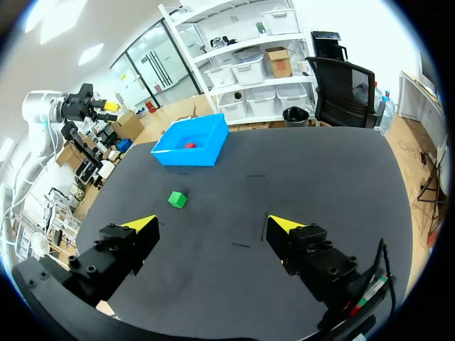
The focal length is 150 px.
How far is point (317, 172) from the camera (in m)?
0.278
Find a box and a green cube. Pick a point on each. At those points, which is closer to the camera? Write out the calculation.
Box: at (206, 155), depth ~ 38.6 cm
Green cube: at (176, 200), depth ~ 34.4 cm
Compare the depths: 34.4 < 38.6
Closer to the camera: green cube
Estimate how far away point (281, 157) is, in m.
0.348
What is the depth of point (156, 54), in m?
2.738
